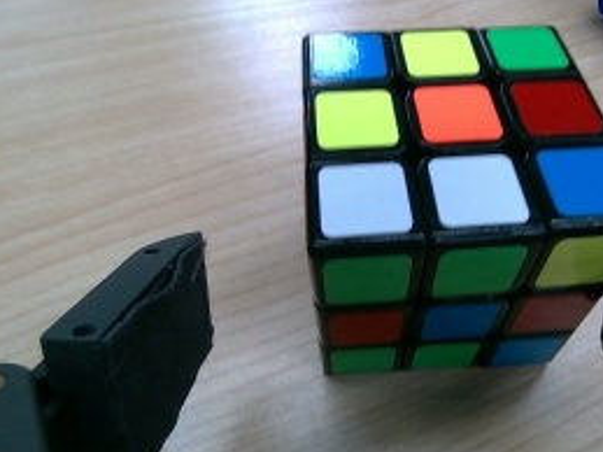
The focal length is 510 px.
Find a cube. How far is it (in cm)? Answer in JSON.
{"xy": [462, 194], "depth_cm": 7.4}
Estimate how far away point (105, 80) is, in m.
0.187
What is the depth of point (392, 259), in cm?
7.3
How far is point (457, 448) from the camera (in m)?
0.116
